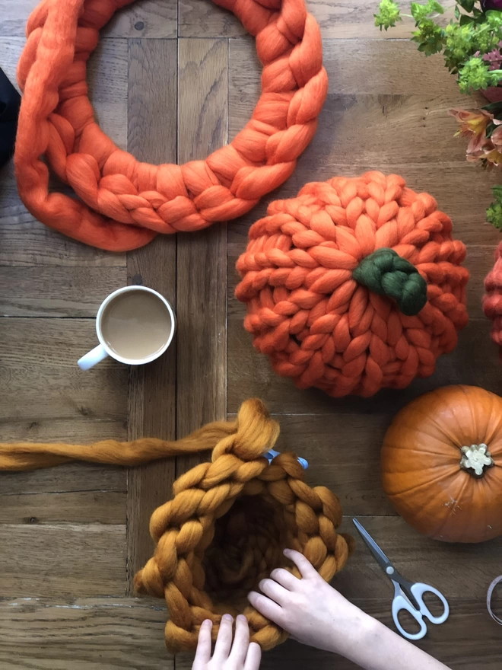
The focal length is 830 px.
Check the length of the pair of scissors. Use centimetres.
17.4

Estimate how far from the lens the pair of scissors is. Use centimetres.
108.4

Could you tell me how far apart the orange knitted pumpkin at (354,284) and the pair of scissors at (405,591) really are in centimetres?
42.9

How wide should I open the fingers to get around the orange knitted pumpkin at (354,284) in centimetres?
26.0

